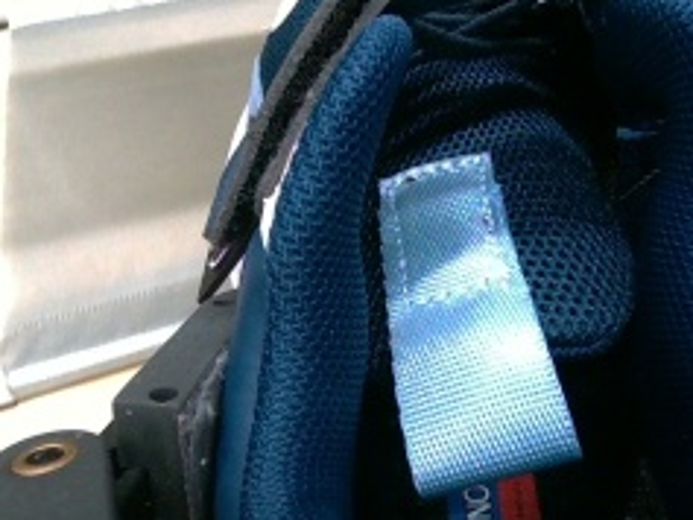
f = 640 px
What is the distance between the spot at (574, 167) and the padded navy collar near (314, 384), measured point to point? 0.044 m
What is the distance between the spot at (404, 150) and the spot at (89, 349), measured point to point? 0.181 m
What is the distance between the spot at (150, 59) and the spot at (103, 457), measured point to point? 0.323 m
